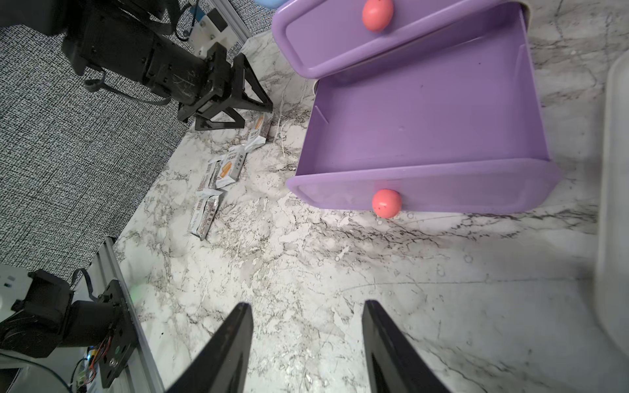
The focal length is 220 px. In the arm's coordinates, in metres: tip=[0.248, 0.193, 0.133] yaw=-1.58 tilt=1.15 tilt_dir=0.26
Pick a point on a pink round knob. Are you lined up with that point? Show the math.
Pink round knob: at (387, 199)
Where the gripper would land if lowered vertically: (384, 335)
Gap right in the picture: about 0.032 m
Gap up in the picture: about 0.085 m
Picture right, in the arm's axes = (cos(yaw), sin(yaw)) = (cos(-1.58), sin(-1.58)) = (-0.009, -1.000)
Picture up, in the arm's axes = (-sin(yaw), cos(yaw)) = (1.000, -0.009)
Move = gap right * picture right + gap up * picture up = 0.032 * (-0.009, -1.000) + 0.085 * (1.000, -0.009) = (0.085, -0.033) m
Target = tip + move = (0.248, 0.193) + (0.085, -0.033) = (0.333, 0.160) m
Distance to move = sqrt(0.085^2 + (-0.033)^2) = 0.091 m
Lined up (within 0.02 m)? 0.091 >= 0.02, so no
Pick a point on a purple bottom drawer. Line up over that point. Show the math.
Purple bottom drawer: at (427, 126)
Where the gripper would land if lowered vertically: (384, 335)
Gap right in the picture: about 0.082 m
Gap up in the picture: about 0.173 m
Picture right, in the arm's axes = (cos(yaw), sin(yaw)) = (cos(-1.58), sin(-1.58)) = (-0.009, -1.000)
Picture up, in the arm's axes = (-sin(yaw), cos(yaw)) = (1.000, -0.009)
Move = gap right * picture right + gap up * picture up = 0.082 * (-0.009, -1.000) + 0.173 * (1.000, -0.009) = (0.172, -0.084) m
Target = tip + move = (0.248, 0.193) + (0.172, -0.084) = (0.420, 0.109) m
Distance to move = sqrt(0.172^2 + (-0.084)^2) = 0.191 m
Lined up to begin with (within 0.02 m)? 0.191 >= 0.02, so no
